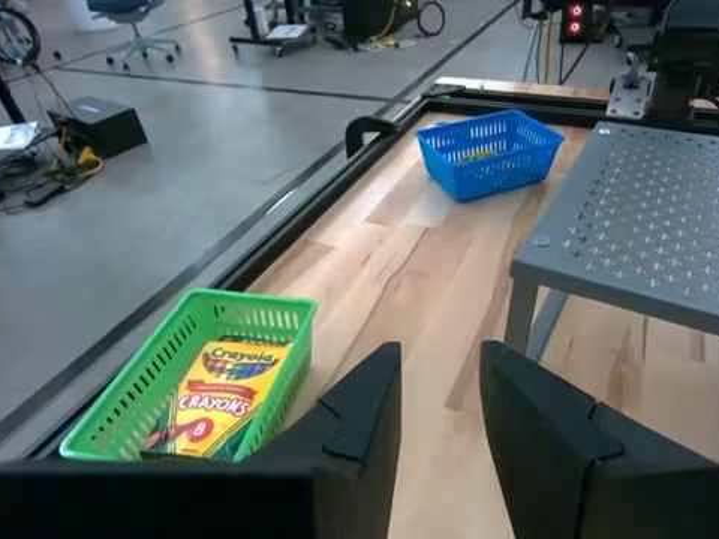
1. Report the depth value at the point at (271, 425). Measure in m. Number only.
0.334
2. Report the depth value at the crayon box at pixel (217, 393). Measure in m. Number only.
0.349
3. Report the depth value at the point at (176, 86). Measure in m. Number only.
3.903
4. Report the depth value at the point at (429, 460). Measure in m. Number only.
0.323
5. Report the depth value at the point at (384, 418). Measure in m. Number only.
0.073
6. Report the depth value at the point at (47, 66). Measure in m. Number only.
4.500
